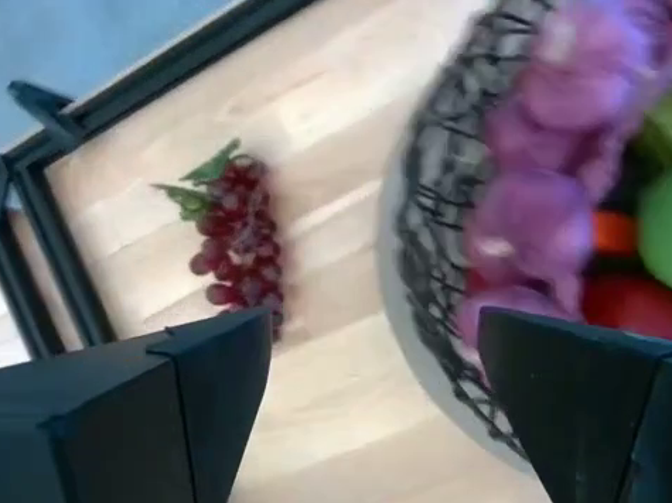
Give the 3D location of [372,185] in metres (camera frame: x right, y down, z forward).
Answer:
(0.028, -0.050, 0.349)

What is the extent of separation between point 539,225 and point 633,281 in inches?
4.92

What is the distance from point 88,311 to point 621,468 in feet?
1.355

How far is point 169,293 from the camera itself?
39.1 cm

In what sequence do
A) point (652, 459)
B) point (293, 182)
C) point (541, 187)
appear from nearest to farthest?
point (652, 459), point (541, 187), point (293, 182)

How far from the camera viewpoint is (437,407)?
34.9 cm

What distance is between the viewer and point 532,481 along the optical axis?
0.341 metres

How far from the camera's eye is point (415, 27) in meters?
0.336

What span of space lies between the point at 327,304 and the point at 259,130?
148 millimetres

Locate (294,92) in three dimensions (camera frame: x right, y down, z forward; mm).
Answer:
(-32, -124, 357)

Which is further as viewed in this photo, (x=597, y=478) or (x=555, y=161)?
(x=555, y=161)

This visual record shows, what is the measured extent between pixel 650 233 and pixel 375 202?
17.5 cm

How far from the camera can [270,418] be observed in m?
0.381

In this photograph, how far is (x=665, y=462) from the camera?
0.201ft

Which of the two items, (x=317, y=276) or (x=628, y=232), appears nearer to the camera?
(x=628, y=232)

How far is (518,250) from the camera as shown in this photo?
7.50 inches

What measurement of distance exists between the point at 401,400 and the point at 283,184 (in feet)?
0.631

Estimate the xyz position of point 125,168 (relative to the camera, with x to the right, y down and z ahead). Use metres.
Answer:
(-0.182, -0.071, 0.391)

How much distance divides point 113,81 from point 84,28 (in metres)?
1.230

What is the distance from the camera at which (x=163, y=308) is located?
0.394 meters

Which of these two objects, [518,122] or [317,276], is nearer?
[518,122]

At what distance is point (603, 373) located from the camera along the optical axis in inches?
2.85

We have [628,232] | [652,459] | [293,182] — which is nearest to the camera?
[652,459]
